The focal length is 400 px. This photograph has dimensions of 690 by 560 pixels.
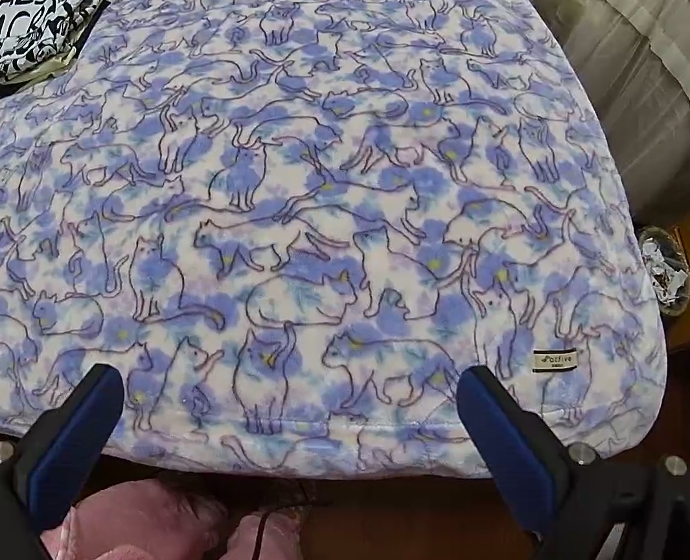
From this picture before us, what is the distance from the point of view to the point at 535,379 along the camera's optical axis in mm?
398

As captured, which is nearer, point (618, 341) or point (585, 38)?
point (618, 341)

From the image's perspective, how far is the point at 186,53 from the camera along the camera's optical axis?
1.751 feet

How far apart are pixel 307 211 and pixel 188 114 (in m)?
0.237

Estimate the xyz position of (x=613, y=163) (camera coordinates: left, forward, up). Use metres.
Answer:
(-0.433, 0.501, 0.170)

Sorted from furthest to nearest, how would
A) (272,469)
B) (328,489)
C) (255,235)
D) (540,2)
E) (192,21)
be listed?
(540,2) → (328,489) → (192,21) → (255,235) → (272,469)

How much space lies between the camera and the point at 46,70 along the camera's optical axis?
51.2 cm

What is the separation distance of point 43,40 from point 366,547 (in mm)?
1330

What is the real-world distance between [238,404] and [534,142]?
51.4 cm

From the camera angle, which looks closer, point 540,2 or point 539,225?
point 539,225

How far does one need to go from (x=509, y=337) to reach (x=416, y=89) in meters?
0.364

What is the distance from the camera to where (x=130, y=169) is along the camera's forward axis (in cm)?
45.9

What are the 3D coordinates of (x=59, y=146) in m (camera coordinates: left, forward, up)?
(0.436, 0.466, 0.202)

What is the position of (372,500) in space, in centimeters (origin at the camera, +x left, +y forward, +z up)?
(-8.2, 86.8, -54.2)

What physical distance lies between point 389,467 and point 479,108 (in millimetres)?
481

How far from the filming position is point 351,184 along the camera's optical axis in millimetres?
467

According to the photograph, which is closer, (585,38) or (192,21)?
(192,21)

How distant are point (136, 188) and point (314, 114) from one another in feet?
0.853

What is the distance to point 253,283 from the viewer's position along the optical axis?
16.36 inches

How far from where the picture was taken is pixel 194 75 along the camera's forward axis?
0.516m

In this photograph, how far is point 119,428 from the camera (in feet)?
1.176

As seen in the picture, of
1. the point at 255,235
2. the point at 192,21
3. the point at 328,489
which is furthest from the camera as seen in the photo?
the point at 328,489

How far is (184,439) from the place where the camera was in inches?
14.19
